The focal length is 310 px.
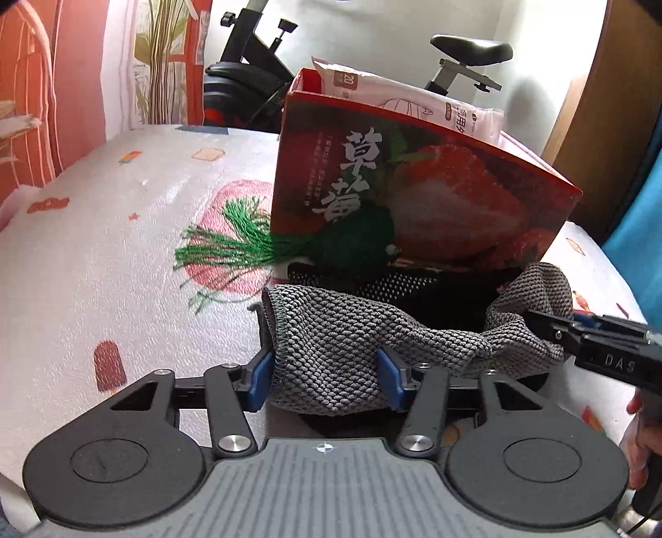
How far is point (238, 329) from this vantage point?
0.198 meters

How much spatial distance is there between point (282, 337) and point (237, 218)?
18.1cm

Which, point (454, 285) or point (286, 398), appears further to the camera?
point (454, 285)

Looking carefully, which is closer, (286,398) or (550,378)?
(286,398)

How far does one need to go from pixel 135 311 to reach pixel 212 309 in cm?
5.7

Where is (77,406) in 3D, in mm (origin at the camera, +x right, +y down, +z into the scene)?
(-147, 75, 127)

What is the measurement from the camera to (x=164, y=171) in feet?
1.077

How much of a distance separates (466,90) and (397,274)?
46.01 inches

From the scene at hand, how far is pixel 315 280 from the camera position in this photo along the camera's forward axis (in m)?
0.207

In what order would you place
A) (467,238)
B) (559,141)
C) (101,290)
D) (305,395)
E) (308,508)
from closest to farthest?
(308,508) → (305,395) → (101,290) → (467,238) → (559,141)

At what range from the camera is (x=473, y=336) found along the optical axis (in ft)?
0.519

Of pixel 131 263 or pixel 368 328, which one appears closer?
pixel 368 328

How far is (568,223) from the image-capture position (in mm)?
540

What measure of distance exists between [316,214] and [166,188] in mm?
181

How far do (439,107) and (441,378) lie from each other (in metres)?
0.401

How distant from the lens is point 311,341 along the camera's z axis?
0.142 metres

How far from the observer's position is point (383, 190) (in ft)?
0.792

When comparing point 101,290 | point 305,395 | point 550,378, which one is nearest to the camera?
point 305,395

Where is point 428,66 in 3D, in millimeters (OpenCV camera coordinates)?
(383, -796, 909)

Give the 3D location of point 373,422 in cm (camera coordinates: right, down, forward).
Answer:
(2.7, 8.0, 15.9)

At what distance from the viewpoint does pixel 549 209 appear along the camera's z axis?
0.249m

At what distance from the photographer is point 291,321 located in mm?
142

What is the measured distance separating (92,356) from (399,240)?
26.5 centimetres
